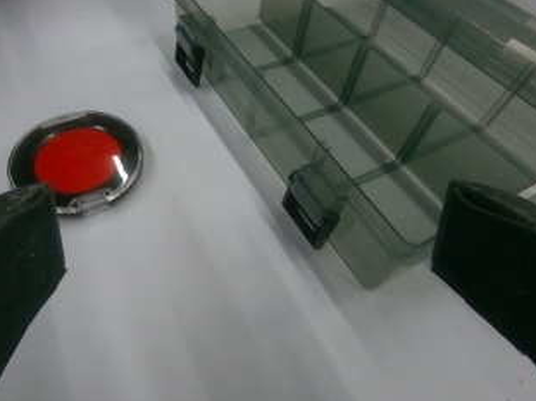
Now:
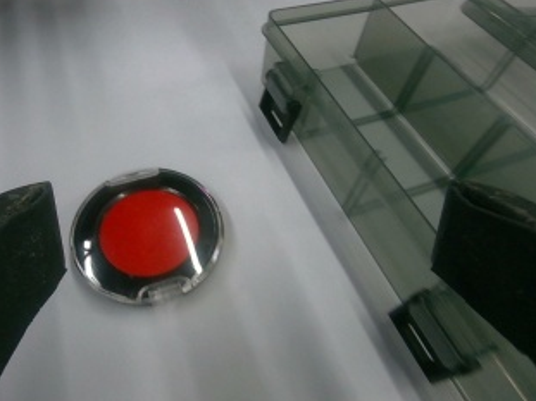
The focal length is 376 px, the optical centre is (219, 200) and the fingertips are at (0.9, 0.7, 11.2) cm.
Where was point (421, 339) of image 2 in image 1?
[304, 215]
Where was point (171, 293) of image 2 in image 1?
[97, 201]
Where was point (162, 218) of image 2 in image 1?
[90, 149]
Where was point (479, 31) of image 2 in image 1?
out of view
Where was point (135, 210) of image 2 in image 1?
[66, 145]
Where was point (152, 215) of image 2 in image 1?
[81, 147]
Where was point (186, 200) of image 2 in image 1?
[111, 134]
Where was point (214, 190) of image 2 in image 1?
[135, 124]
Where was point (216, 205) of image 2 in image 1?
[137, 135]
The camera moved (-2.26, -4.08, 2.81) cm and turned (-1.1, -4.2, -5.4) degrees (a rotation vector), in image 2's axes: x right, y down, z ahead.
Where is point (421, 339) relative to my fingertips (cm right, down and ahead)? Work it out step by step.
In image 1: (304, 215)
Lens distortion: small
With the camera's turn undone = (304, 215) rotated by (1.1, 4.2, 5.4) degrees = (332, 217)
Parallax in y = 217 - 339 = -122 px
Pixels from centre = 217 - 200 = 17 px
Depth = (focal length * move down - pixels from centre * move ahead) / parallax = (376 * (-4.08) - 17 * 2.81) / (-122) = (-1534.08 - 47.77) / (-122) = -1581.85 / (-122) = 13.0 cm
Right of the camera = (x - centre x) * depth / focal length = (421 - 219) * 13.0 / 376 = 7.0 cm
Down from the camera = (y - centre y) * depth / focal length = (339 - 200) * 13.0 / 376 = 4.8 cm
Offset = (right, down, depth) - fingertips = (7.0, 4.8, 13.0) - (0.9, 0.7, 11.2) = (6.1, 4.1, 1.8) cm
Between the fingers? no
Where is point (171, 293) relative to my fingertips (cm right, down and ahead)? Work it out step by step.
In image 1: (97, 201)
Lens distortion: small
With the camera's turn undone = (97, 201) rotated by (1.1, 4.2, 5.4) degrees = (127, 184)
Parallax in y = 184 - 293 = -109 px
Pixels from centre = 184 - 200 = -16 px
Depth = (focal length * move down - pixels from centre * move ahead) / parallax = (376 * (-4.08) - (-16) * 2.81) / (-109) = (-1534.08 - (-44.96)) / (-109) = -1489.12 / (-109) = 13.7 cm
Right of the camera = (x - centre x) * depth / focal length = (171 - 219) * 13.7 / 376 = -1.7 cm
Down from the camera = (y - centre y) * depth / focal length = (293 - 200) * 13.7 / 376 = 3.4 cm
Offset = (right, down, depth) - fingertips = (-1.7, 3.4, 13.7) - (0.9, 0.7, 11.2) = (-2.6, 2.7, 2.5) cm
Between the fingers? no
